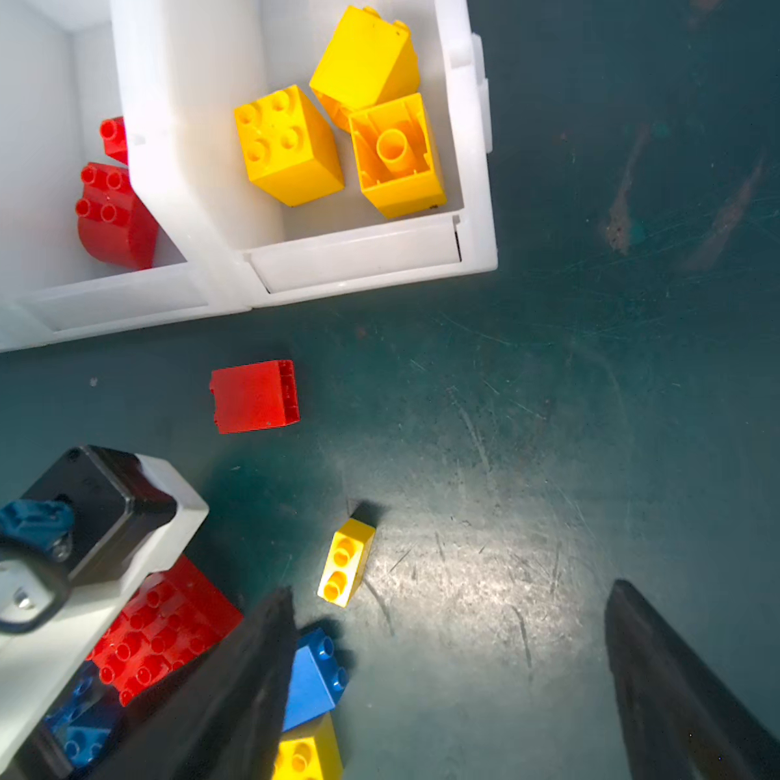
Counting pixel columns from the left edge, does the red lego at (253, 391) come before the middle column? yes
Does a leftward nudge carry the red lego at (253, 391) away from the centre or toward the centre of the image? away from the centre
